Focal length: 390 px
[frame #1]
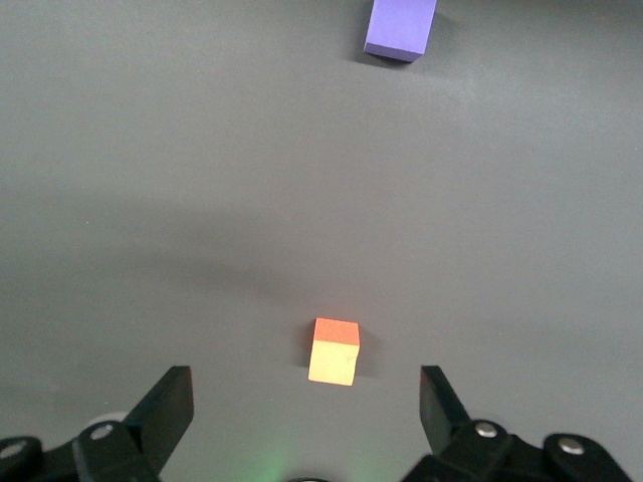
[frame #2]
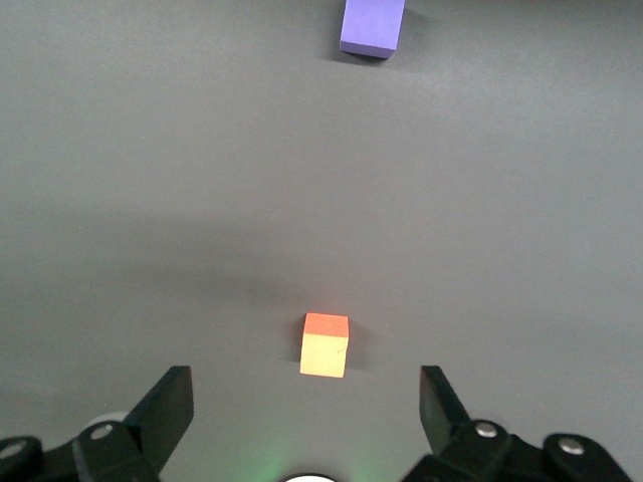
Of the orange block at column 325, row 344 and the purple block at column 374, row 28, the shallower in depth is the purple block.
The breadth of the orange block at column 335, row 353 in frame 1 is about 6.3 cm.
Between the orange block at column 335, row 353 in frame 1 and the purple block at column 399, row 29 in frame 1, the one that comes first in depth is the purple block.
